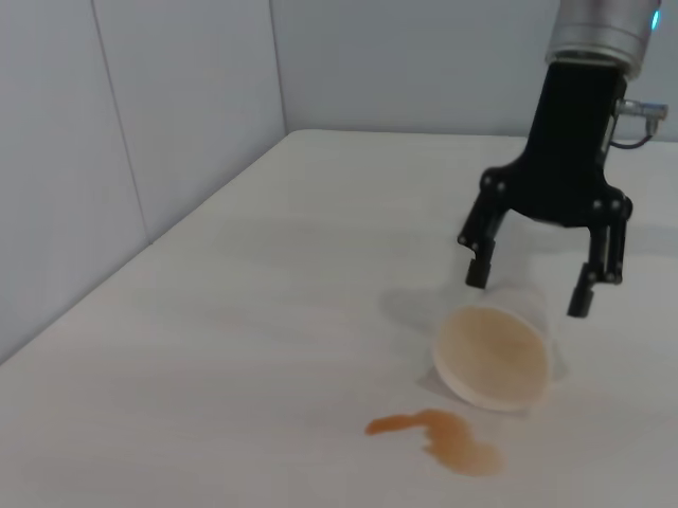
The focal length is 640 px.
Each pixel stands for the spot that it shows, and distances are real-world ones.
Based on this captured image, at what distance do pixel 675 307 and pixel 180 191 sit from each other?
1.604 ft

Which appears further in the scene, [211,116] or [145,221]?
[211,116]

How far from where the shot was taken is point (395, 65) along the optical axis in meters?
0.897

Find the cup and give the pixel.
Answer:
(530,289)

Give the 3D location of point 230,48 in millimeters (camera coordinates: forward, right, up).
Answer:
(801, -125, 258)

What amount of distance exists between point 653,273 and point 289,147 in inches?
20.14

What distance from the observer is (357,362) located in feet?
1.511

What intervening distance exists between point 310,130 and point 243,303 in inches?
19.20

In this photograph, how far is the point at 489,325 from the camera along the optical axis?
0.420 metres

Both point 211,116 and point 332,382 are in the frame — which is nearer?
point 332,382

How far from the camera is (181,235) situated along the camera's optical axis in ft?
2.183

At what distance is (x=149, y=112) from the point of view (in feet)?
2.118

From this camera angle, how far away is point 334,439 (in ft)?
1.295

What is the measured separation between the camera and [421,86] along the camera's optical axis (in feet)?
2.955

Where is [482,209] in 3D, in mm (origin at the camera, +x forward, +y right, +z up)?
(427, 100, 32)

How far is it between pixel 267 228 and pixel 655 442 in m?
0.411

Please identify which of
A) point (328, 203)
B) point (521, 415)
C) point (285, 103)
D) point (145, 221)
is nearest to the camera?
point (521, 415)

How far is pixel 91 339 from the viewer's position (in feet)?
1.658
